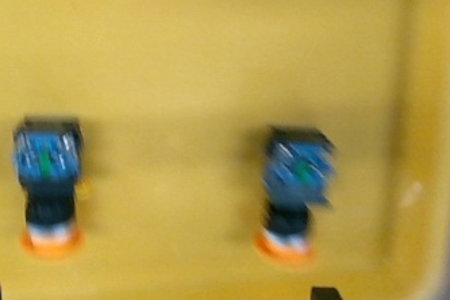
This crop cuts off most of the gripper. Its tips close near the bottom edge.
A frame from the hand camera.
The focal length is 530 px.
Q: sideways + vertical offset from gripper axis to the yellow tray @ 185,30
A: 0 inches right, 3 inches up
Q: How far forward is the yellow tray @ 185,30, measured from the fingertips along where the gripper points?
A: about 6 inches
